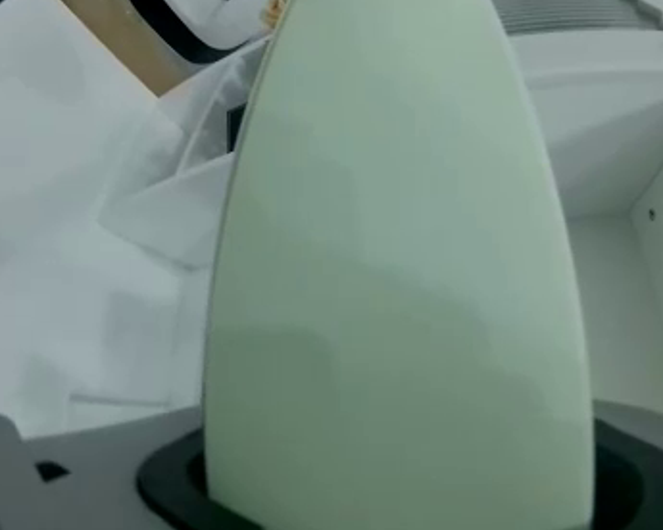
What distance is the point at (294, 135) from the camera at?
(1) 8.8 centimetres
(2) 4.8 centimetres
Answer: (1) 8.8 centimetres
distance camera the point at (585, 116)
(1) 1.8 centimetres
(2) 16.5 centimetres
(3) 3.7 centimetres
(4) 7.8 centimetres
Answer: (2) 16.5 centimetres
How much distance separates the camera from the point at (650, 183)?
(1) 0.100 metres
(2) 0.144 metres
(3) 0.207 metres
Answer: (3) 0.207 metres
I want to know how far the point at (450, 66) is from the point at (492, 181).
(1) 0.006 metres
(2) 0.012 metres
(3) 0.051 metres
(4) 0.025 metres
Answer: (3) 0.051 metres
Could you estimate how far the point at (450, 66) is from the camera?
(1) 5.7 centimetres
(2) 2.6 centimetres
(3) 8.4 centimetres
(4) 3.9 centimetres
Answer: (3) 8.4 centimetres
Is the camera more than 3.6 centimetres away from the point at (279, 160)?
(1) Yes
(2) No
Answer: (1) Yes
